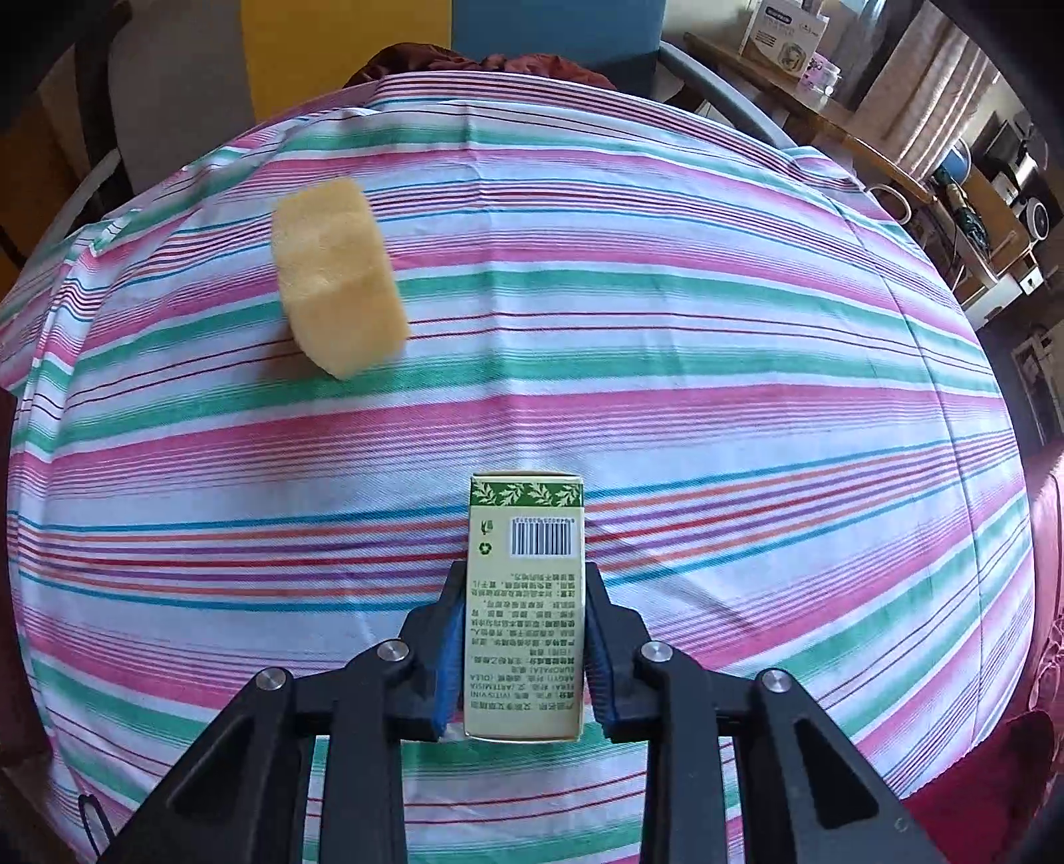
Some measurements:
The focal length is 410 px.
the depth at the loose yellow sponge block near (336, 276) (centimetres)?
It's 10.1cm away.

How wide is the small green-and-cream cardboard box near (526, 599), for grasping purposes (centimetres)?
Somewhere near 2.9cm.

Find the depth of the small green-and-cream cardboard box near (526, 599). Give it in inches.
It's 3.8in away.

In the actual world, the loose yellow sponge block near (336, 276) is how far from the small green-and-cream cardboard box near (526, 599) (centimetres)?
~10.3cm

